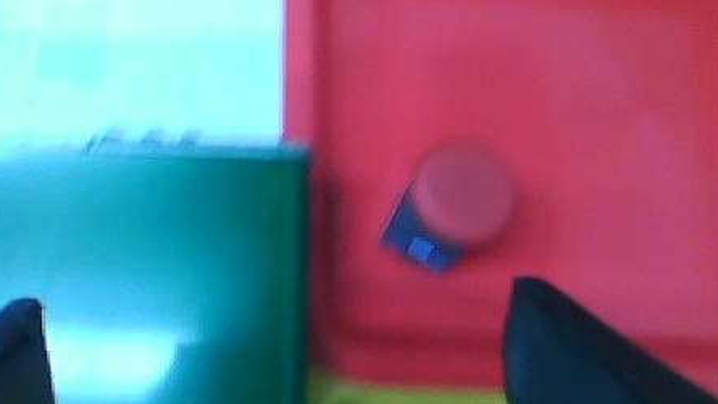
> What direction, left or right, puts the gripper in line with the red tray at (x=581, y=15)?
right
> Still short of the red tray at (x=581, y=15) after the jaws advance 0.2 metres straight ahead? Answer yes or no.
yes
